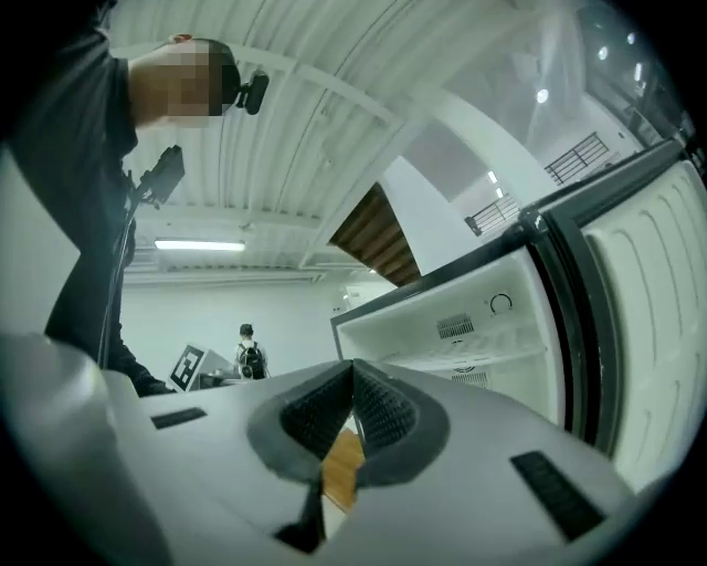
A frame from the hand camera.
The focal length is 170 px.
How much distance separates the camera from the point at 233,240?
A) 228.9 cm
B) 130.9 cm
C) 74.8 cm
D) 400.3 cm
A

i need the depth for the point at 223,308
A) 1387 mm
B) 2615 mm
B

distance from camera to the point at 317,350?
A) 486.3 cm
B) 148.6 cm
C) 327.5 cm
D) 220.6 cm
C

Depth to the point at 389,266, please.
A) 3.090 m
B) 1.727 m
A

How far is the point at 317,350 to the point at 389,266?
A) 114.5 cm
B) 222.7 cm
B

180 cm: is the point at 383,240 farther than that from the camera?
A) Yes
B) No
A

